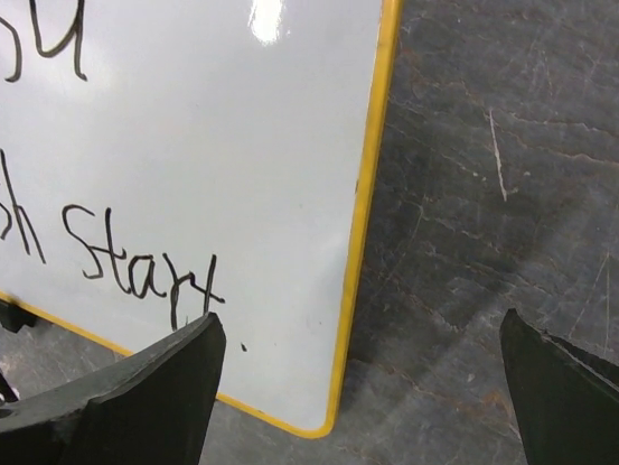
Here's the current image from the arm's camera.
Operator: my fingertips and the whiteboard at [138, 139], less than 3 in apart? True or false?
Robot: False.
